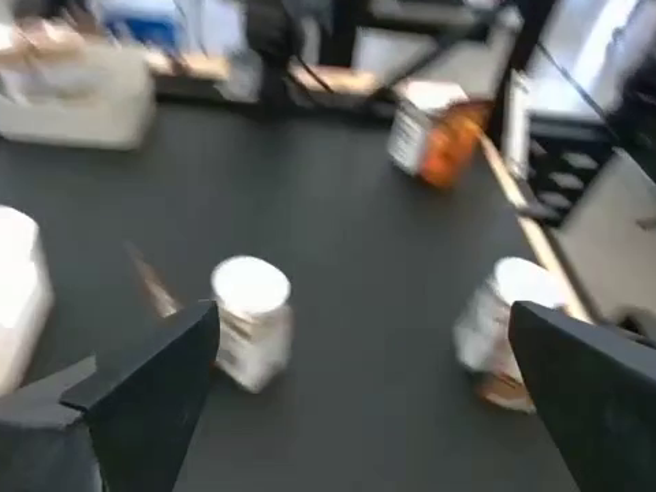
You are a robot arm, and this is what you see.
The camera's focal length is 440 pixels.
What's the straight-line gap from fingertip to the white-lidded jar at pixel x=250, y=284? My estimate: 8.0 inches.
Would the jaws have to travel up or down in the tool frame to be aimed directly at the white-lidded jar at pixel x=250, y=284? The gripper should go down.
